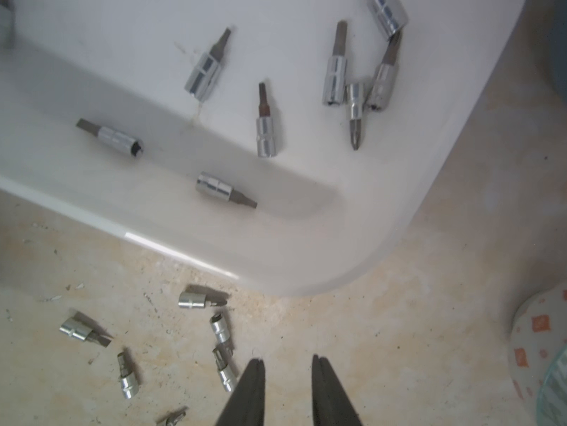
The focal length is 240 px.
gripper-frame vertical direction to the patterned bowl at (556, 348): Down.
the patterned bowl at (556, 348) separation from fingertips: 14.4cm.
